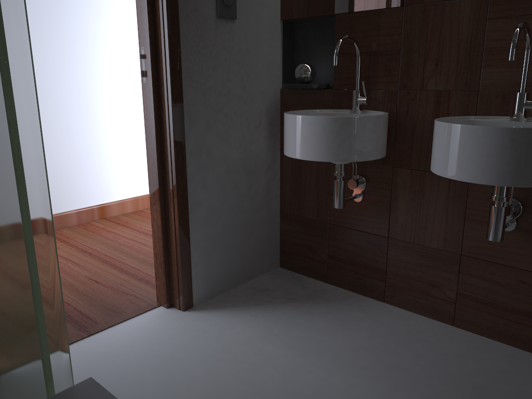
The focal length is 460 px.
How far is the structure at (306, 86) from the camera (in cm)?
218.2
